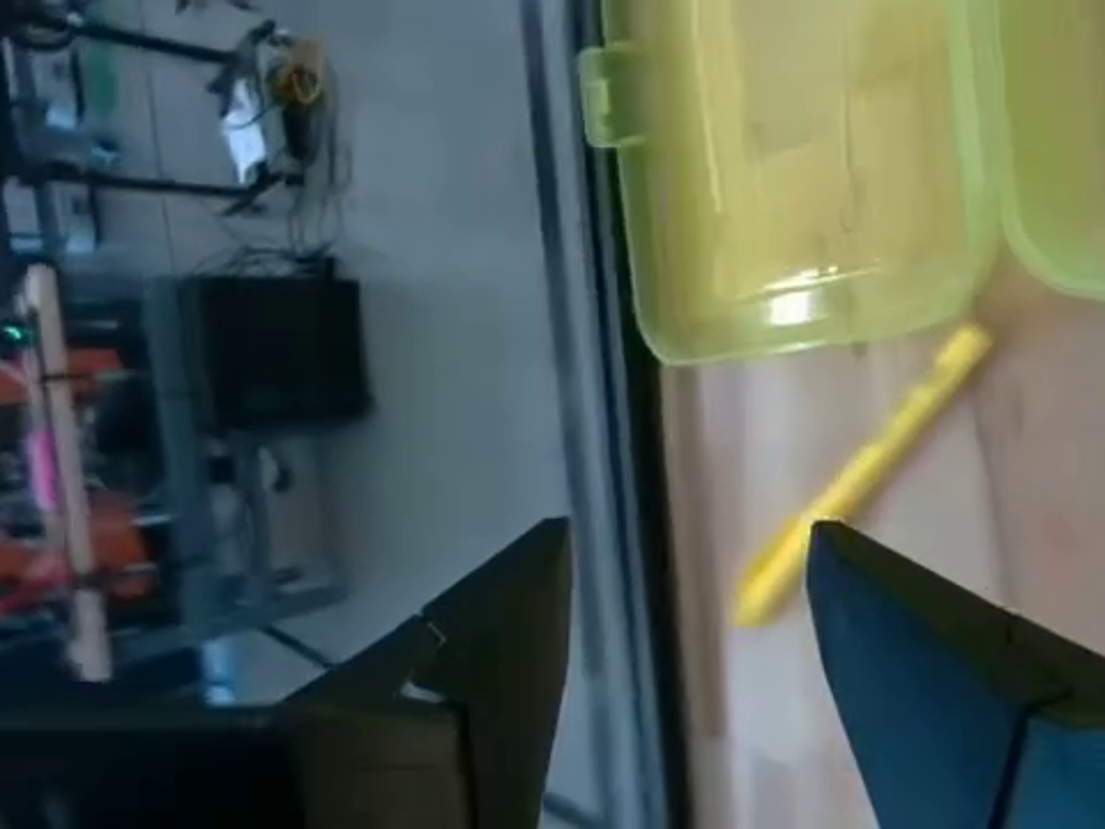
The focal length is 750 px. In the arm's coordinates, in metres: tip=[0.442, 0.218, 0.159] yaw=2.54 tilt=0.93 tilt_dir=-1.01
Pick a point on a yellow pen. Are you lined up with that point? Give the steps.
Yellow pen: at (859, 470)
Spot straight below the gripper: (1072, 484)
Gap right in the picture: about -0.060 m
Gap up in the picture: about 0.000 m
Picture right, in the arm's axes = (cos(yaw), sin(yaw)) = (cos(2.54), sin(2.54)) = (-0.824, 0.566)
Picture up, in the arm's axes = (-sin(yaw), cos(yaw)) = (-0.566, -0.824)
Move = gap right * picture right + gap up * picture up = -0.060 * (-0.824, 0.566) + 0.000 * (-0.566, -0.824) = (0.049, -0.034) m
Target = tip + move = (0.442, 0.218) + (0.049, -0.034) = (0.491, 0.184) m
Length of the move = sqrt(0.049^2 + (-0.034)^2) = 0.060 m
Lined up (within 0.02 m)? 0.060 >= 0.02, so no
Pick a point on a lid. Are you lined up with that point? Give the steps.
Lid: at (802, 162)
Spot straight below the gripper: (1072, 484)
Gap right in the picture: about -0.079 m
Gap up in the picture: about 0.103 m
Picture right, in the arm's axes = (cos(yaw), sin(yaw)) = (cos(2.54), sin(2.54)) = (-0.824, 0.566)
Picture up, in the arm's axes = (-sin(yaw), cos(yaw)) = (-0.566, -0.824)
Move = gap right * picture right + gap up * picture up = -0.079 * (-0.824, 0.566) + 0.103 * (-0.566, -0.824) = (0.007, -0.130) m
Target = tip + move = (0.442, 0.218) + (0.007, -0.130) = (0.449, 0.088) m
Length of the move = sqrt(0.007^2 + (-0.130)^2) = 0.130 m
Lined up (within 0.02 m)? 0.130 >= 0.02, so no
